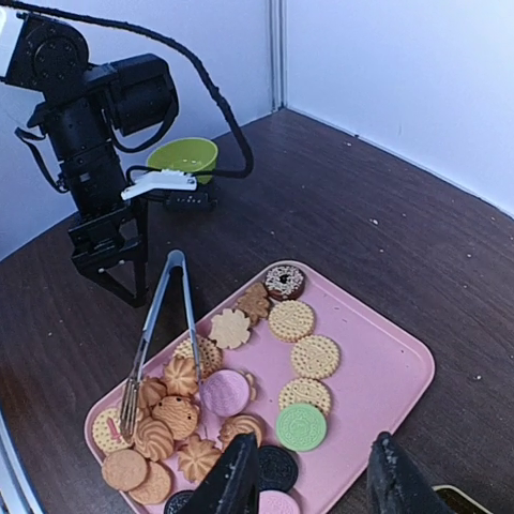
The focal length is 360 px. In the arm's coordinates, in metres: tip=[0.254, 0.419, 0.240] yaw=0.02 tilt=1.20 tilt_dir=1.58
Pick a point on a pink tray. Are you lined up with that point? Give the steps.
Pink tray: at (386, 369)
Where the gripper would land if lowered straight down: (310, 511)
Error right in the picture ≈ 0.077 m
Error up in the picture ≈ 0.135 m
Picture right, in the arm's axes = (cos(yaw), sin(yaw)) = (cos(0.02), sin(0.02)) = (1.000, 0.020)
Picture up, in the arm's axes = (-sin(yaw), cos(yaw)) = (-0.020, 1.000)
Move = error right * picture right + error up * picture up = 0.077 * (1.000, 0.020) + 0.135 * (-0.020, 1.000) = (0.074, 0.137) m
Goal = tip + move = (0.254, 0.419) + (0.074, 0.137) = (0.328, 0.556) m
Distance to move = sqrt(0.074^2 + 0.137^2) = 0.156 m
Lined up (within 0.02 m)? 0.156 >= 0.02, so no
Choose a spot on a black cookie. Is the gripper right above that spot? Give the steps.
Black cookie: at (278, 470)
Where the gripper would land if lowered straight down: (310, 511)
Error right in the picture ≈ -0.026 m
Error up in the picture ≈ 0.035 m
Picture right, in the arm's axes = (cos(yaw), sin(yaw)) = (cos(0.02), sin(0.02)) = (1.000, 0.020)
Picture up, in the arm's axes = (-sin(yaw), cos(yaw)) = (-0.020, 1.000)
Move = error right * picture right + error up * picture up = -0.026 * (1.000, 0.020) + 0.035 * (-0.020, 1.000) = (-0.027, 0.034) m
Goal = tip + move = (0.254, 0.419) + (-0.027, 0.034) = (0.227, 0.453) m
Distance to move = sqrt((-0.027)^2 + 0.034^2) = 0.043 m
Lined up (within 0.02 m)? 0.043 >= 0.02, so no
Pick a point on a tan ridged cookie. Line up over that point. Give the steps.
Tan ridged cookie: at (291, 318)
Where the gripper would land if lowered straight down: (310, 511)
Error right in the picture ≈ -0.017 m
Error up in the picture ≈ 0.190 m
Picture right, in the arm's axes = (cos(yaw), sin(yaw)) = (cos(0.02), sin(0.02)) = (1.000, 0.020)
Picture up, in the arm's axes = (-sin(yaw), cos(yaw)) = (-0.020, 1.000)
Move = error right * picture right + error up * picture up = -0.017 * (1.000, 0.020) + 0.190 * (-0.020, 1.000) = (-0.021, 0.190) m
Goal = tip + move = (0.254, 0.419) + (-0.021, 0.190) = (0.233, 0.609) m
Distance to move = sqrt((-0.021)^2 + 0.190^2) = 0.191 m
Lined up already (within 0.02 m)? 0.191 >= 0.02, so no
